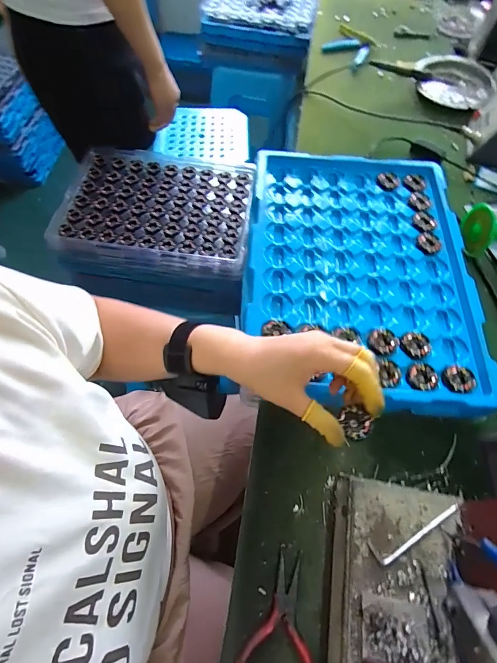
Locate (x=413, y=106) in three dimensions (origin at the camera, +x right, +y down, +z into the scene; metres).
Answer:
(0.318, -0.439, 0.714)

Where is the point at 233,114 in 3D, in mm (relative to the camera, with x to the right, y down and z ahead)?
(-53, -692, 1138)

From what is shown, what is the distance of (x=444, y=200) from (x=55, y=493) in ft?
1.851

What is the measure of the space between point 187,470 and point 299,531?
0.668 feet

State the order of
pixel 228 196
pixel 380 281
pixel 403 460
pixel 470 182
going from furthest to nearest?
pixel 228 196 > pixel 470 182 > pixel 380 281 > pixel 403 460

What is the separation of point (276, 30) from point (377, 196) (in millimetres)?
999

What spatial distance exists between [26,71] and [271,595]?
99.1 cm

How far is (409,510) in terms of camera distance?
1.075 ft

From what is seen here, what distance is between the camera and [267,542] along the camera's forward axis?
35.3 centimetres

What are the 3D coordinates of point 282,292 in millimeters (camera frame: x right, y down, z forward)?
(40, -48, 439)

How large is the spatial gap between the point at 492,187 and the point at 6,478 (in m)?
0.745

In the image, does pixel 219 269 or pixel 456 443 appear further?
pixel 219 269

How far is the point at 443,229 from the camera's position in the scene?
19.49 inches

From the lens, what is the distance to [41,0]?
564 millimetres

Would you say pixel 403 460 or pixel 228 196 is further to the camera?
pixel 228 196

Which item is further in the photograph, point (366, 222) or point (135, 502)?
point (366, 222)

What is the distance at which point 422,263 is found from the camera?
18.63 inches

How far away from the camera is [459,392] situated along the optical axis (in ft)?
1.266

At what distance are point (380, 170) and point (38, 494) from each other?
568 mm

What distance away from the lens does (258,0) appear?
1231 millimetres

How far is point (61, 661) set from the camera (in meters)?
0.218

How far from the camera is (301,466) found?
0.385m

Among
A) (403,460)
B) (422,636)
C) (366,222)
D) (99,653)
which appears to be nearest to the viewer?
(99,653)
